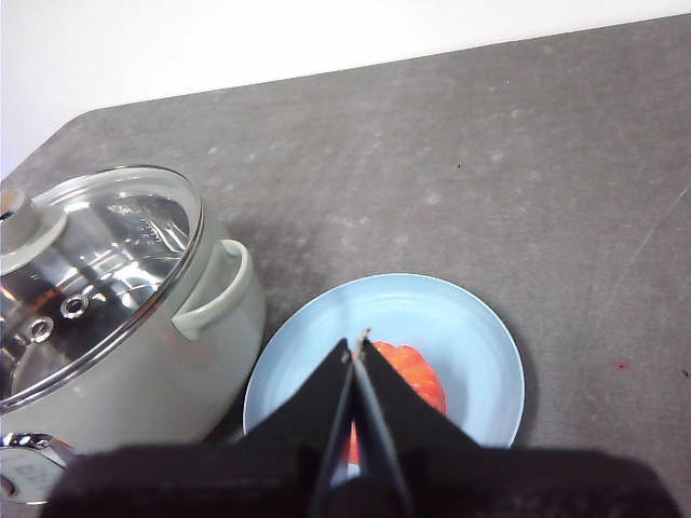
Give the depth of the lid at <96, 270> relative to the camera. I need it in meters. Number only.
0.455

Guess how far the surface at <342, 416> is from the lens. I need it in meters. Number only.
0.098

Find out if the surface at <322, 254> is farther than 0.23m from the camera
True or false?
True.

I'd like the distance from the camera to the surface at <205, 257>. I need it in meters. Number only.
0.335

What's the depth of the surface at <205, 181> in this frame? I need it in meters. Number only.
0.659

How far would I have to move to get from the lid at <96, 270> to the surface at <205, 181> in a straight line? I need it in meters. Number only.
0.237

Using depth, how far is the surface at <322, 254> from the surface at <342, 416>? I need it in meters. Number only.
0.398

